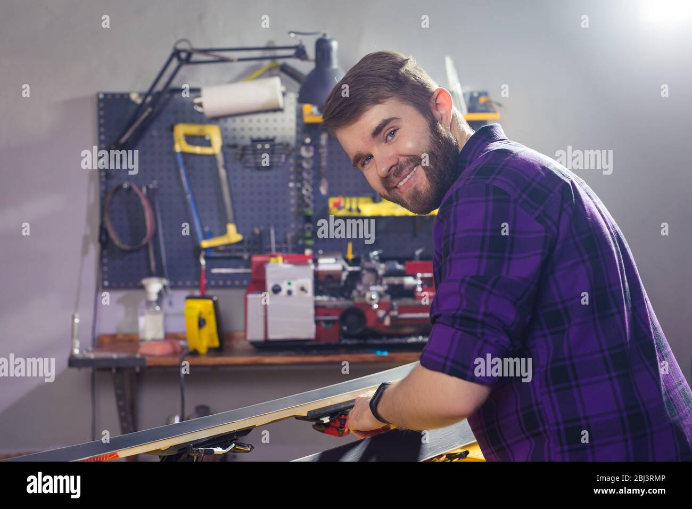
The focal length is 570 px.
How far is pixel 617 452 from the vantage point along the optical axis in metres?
0.80

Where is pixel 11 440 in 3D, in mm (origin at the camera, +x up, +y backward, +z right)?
(-985, -3008, -1768)

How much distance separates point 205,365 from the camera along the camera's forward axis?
8.48ft

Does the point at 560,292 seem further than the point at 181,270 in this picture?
No

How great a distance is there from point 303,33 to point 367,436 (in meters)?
2.21

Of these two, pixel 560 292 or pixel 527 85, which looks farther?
pixel 527 85

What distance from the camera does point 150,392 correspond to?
3000 mm

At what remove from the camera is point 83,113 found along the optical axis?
9.85 feet

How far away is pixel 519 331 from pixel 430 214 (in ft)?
7.29

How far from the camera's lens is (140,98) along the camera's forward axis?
2977mm

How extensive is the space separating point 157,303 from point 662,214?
9.09 feet

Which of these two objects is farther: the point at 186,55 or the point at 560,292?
the point at 186,55

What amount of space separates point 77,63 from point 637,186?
307 centimetres

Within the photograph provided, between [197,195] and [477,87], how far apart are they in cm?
160

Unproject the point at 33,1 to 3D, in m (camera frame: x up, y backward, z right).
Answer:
(1.33, -2.97, -1.64)

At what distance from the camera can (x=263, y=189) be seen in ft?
9.87

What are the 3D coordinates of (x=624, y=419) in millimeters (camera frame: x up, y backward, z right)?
(-232, -797, 391)

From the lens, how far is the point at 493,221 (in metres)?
0.78

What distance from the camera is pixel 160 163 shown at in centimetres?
299

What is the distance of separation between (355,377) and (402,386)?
2.11 meters

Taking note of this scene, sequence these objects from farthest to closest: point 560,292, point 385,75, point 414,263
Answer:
point 414,263 → point 385,75 → point 560,292

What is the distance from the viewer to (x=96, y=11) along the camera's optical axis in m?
3.00

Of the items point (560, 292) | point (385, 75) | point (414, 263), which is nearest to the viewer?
point (560, 292)
